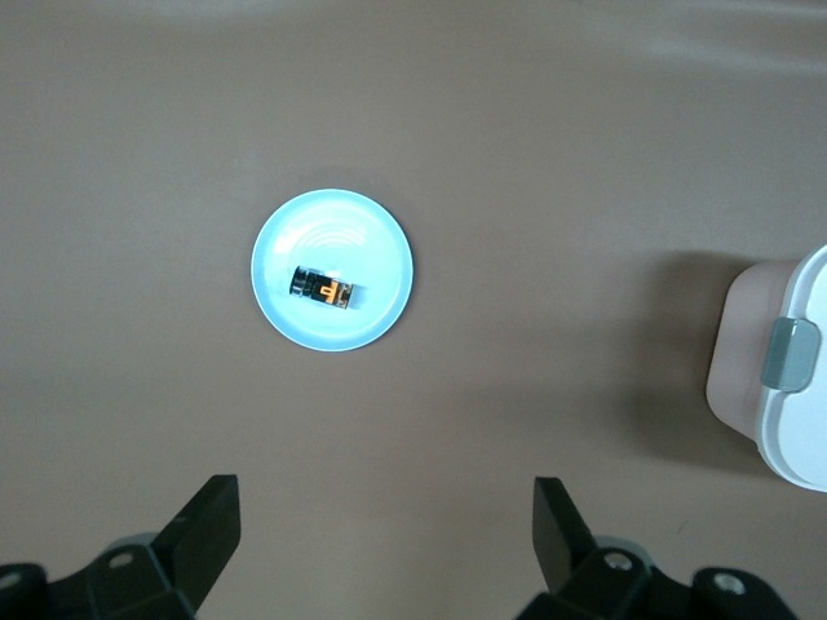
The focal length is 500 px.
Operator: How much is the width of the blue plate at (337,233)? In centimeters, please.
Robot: My estimate is 18.6 centimeters.
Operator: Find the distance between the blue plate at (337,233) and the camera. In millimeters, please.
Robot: Roughly 584 millimeters.
